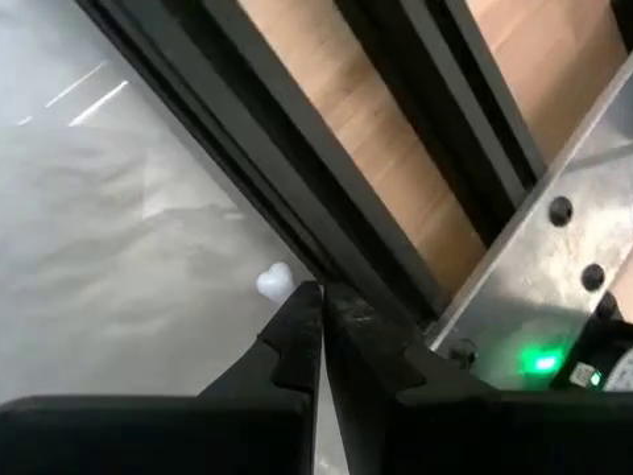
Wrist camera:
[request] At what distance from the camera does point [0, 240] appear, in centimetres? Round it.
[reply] ~9 cm
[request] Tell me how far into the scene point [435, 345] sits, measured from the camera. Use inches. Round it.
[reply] ~5 in
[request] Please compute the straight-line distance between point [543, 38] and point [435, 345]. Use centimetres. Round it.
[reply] ~12 cm
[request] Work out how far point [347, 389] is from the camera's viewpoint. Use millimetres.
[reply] ~83 mm
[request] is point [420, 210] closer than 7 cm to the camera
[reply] No
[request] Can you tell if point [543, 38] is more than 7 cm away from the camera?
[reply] Yes
